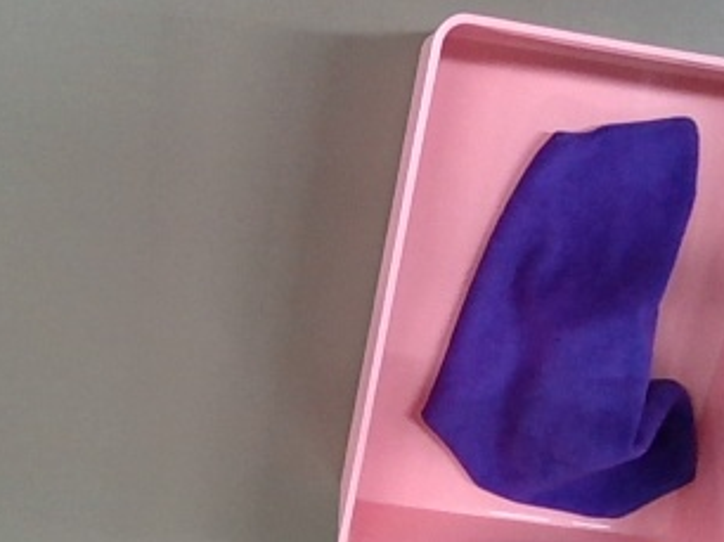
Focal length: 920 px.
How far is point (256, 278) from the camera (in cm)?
55.9
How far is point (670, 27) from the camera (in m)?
0.52
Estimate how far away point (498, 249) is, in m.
0.55
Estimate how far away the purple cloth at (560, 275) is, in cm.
59.3
